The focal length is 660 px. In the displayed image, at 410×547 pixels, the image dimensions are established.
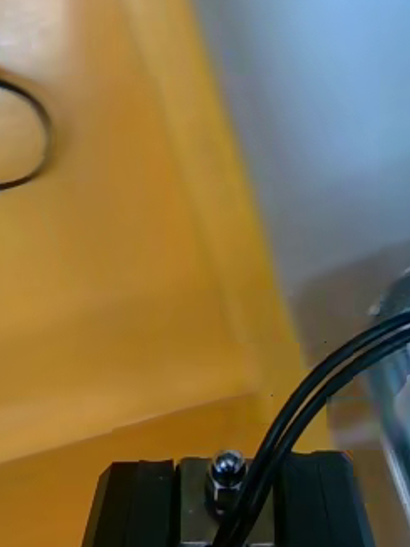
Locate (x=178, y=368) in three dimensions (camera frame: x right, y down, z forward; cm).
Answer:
(-1.1, 3.8, 28.1)

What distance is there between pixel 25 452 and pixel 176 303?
94 millimetres

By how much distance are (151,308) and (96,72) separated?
96 mm

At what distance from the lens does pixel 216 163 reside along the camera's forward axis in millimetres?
183

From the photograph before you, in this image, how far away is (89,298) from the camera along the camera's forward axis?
10.60 inches

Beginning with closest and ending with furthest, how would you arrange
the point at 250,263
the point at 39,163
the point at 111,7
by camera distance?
the point at 250,263 → the point at 111,7 → the point at 39,163

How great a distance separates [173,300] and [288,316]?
80 mm

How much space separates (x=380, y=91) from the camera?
238 millimetres

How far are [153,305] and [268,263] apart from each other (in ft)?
0.29

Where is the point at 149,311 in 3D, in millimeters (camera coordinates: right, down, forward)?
(-22, 15, 272)

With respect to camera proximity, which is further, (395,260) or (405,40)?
(395,260)

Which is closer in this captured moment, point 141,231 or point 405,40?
point 405,40

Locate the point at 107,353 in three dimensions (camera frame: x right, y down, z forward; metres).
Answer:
(-0.039, 0.032, 0.279)

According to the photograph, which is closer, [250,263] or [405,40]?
[250,263]

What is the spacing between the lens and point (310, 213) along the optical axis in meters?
0.26

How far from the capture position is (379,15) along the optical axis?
0.749ft

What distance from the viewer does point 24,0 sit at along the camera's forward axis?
0.742 feet

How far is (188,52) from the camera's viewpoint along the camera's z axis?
172 millimetres

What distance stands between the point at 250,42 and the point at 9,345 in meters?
0.15

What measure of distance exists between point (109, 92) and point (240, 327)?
0.333 feet

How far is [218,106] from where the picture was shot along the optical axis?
0.18 metres

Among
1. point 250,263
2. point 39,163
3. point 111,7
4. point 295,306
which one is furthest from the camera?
point 295,306

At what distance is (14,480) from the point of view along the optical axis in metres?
0.29
